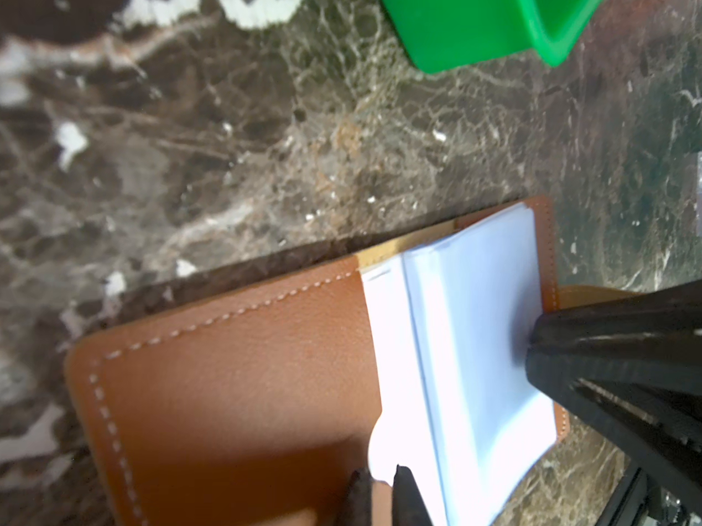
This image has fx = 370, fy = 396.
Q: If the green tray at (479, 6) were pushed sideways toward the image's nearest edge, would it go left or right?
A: Right.
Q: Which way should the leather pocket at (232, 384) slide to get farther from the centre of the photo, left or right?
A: Left.
